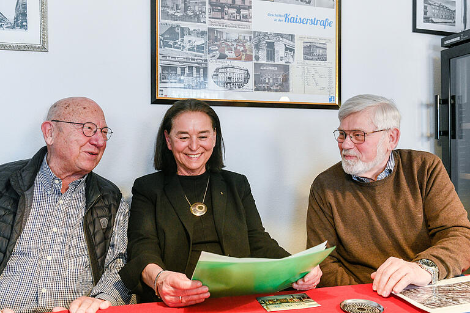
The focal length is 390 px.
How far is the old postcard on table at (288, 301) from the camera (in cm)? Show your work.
Opposite edges: (260, 304), (314, 300)
Physical span ≈ 15.0 cm
Span in pixels = √((314 - 260)² + (304 - 300)²) = 54 px
Distance = focal length × physical span / span in pixels = 390 × 15.0 / 54 = 108.3 cm
